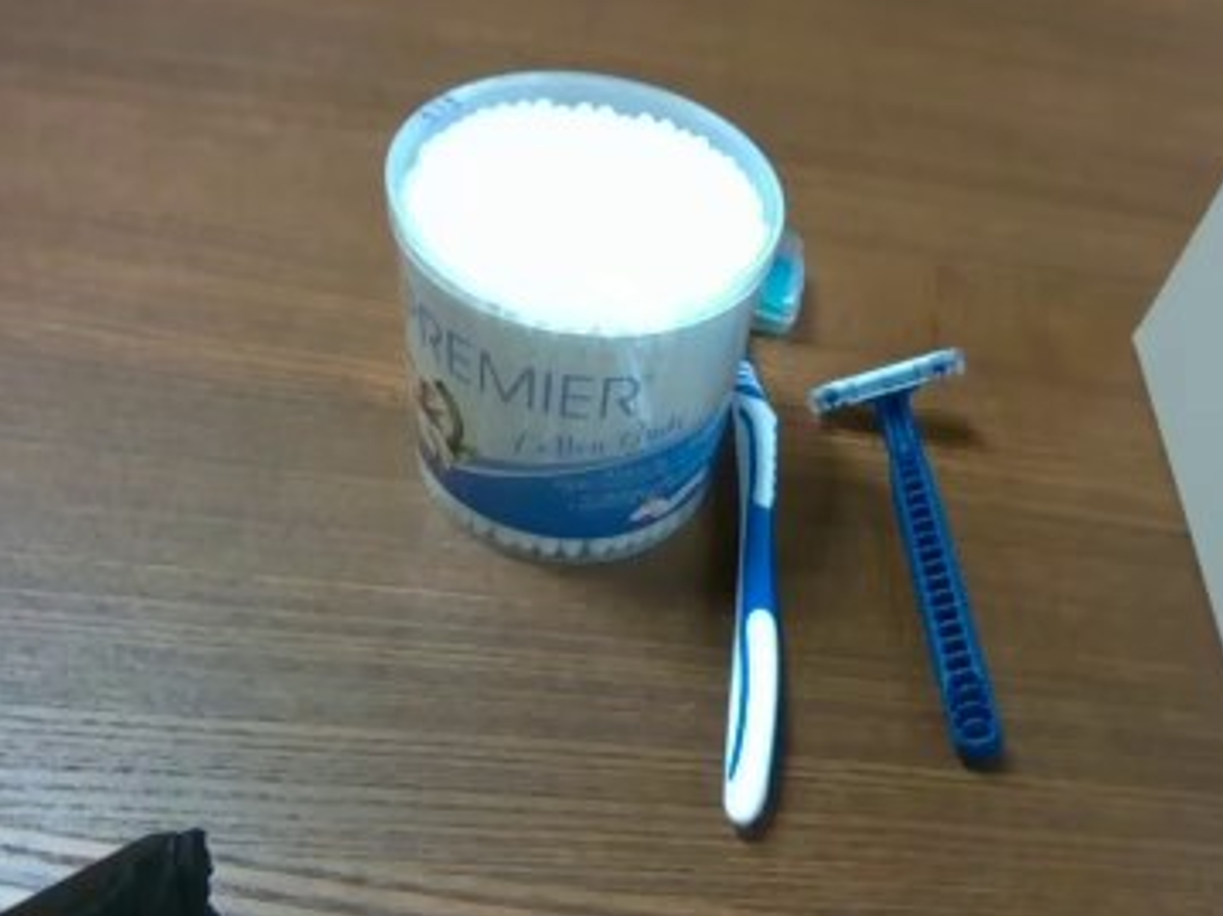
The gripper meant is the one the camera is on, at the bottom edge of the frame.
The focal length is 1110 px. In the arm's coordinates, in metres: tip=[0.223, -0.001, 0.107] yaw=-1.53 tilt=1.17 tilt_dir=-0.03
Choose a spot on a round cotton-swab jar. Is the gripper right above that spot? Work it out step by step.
Round cotton-swab jar: pixel (587, 206)
Where the gripper would land: below the image
Offset right in the image ≈ -0.027 m
Offset up in the image ≈ 0.151 m
Image right, in the arm's axes = (cos(yaw), sin(yaw)) = (cos(-1.53), sin(-1.53)) = (0.041, -0.999)
Image up, in the arm's axes = (-sin(yaw), cos(yaw)) = (0.999, 0.041)
Move = offset right · image right + offset up · image up = -0.027 · (0.041, -0.999) + 0.151 · (0.999, 0.041) = (0.150, 0.033) m
Goal = tip + move = (0.223, -0.001) + (0.150, 0.033) = (0.373, 0.032) m
Distance to move = √(0.150² + 0.033²) = 0.154 m
Lined up (within 0.02 m)? 0.154 ≥ 0.02, so no
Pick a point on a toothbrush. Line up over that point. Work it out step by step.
Toothbrush: pixel (754, 696)
Where the gripper would land: below the image
Offset right in the image ≈ 0.019 m
Offset up in the image ≈ 0.083 m
Image right, in the arm's axes = (cos(yaw), sin(yaw)) = (cos(-1.53), sin(-1.53)) = (0.041, -0.999)
Image up, in the arm's axes = (-sin(yaw), cos(yaw)) = (0.999, 0.041)
Move = offset right · image right + offset up · image up = 0.019 · (0.041, -0.999) + 0.083 · (0.999, 0.041) = (0.084, -0.016) m
Goal = tip + move = (0.223, -0.001) + (0.084, -0.016) = (0.307, -0.017) m
Distance to move = √(0.084² + (-0.016)²) = 0.086 m
Lined up before the move (within 0.02 m)? 0.086 ≥ 0.02, so no
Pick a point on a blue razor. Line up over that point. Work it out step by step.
Blue razor: pixel (880, 389)
Where the gripper would land: below the image
Offset right in the image ≈ 0.052 m
Offset up in the image ≈ 0.179 m
Image right, in the arm's axes = (cos(yaw), sin(yaw)) = (cos(-1.53), sin(-1.53)) = (0.041, -0.999)
Image up, in the arm's axes = (-sin(yaw), cos(yaw)) = (0.999, 0.041)
Move = offset right · image right + offset up · image up = 0.052 · (0.041, -0.999) + 0.179 · (0.999, 0.041) = (0.181, -0.045) m
Goal = tip + move = (0.223, -0.001) + (0.181, -0.045) = (0.404, -0.046) m
Distance to move = √(0.181² + (-0.045)²) = 0.187 m
Lined up before the move (within 0.02 m)? 0.187 ≥ 0.02, so no
